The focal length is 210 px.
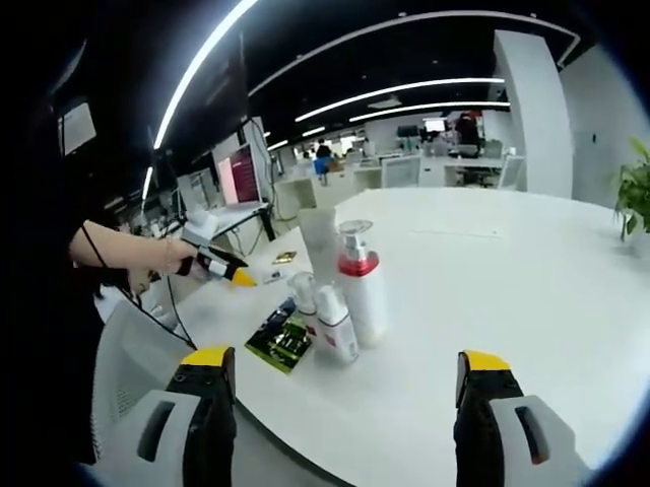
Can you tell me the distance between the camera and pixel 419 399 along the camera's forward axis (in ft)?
0.59

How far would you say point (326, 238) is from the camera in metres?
0.24

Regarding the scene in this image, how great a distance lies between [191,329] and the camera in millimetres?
371

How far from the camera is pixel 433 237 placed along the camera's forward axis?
51.9 centimetres

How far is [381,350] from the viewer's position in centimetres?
26.1

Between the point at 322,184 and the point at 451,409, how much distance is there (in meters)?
3.07

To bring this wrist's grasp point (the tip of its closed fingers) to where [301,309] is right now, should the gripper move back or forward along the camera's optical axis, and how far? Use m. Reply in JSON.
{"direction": "forward", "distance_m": 0.113}

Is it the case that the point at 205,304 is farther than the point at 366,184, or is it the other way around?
the point at 366,184

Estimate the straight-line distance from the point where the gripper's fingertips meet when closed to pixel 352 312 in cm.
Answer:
11.7

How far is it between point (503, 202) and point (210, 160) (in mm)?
5002

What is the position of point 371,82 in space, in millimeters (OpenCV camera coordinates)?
(745, -3686, 3521)

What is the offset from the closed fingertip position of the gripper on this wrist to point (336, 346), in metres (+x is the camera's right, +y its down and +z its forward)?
(-0.012, 0.054, 0.101)

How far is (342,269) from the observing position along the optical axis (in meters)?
0.23

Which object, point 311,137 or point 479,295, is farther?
point 311,137

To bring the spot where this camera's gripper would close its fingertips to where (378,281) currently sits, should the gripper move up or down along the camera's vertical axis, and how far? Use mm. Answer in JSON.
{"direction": "up", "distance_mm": 22}

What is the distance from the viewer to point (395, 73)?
3.10 metres

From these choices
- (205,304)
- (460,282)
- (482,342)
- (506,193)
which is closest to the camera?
(482,342)

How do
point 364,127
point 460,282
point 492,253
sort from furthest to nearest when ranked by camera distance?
point 364,127 → point 492,253 → point 460,282

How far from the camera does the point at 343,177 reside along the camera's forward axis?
2741 mm

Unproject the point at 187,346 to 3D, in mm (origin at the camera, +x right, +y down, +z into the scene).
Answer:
(-297, 189, 317)

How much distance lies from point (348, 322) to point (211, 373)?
0.17m

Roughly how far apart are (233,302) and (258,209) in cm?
39.1

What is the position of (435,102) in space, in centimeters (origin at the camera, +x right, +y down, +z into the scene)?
(238.2, -361.7, 383.8)

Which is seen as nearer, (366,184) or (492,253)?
(492,253)

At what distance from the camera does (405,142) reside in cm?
438.6

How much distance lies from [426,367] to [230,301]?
43.1 cm

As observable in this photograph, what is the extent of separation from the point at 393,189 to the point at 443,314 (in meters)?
0.98
